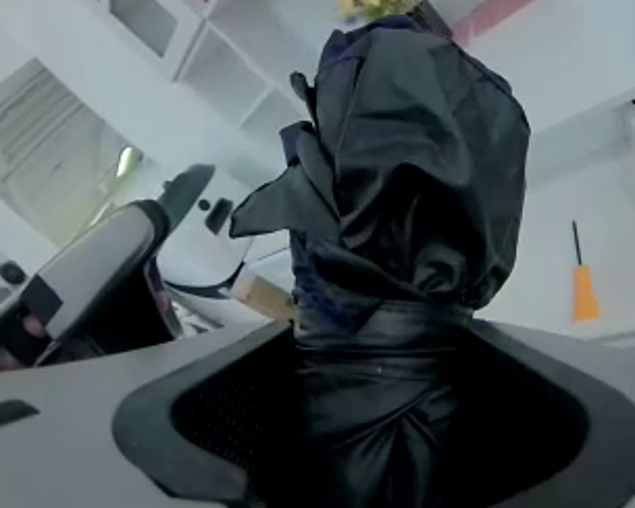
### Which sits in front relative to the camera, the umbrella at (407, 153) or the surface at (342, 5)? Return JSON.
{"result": "umbrella at (407, 153)"}

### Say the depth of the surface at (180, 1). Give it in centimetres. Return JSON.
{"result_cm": 62}

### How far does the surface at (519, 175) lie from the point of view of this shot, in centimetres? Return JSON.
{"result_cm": 9}

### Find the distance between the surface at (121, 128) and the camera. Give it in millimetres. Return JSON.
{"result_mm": 1695}

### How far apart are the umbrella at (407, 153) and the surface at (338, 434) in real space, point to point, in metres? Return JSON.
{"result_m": 0.09}

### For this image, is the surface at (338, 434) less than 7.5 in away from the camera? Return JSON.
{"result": true}

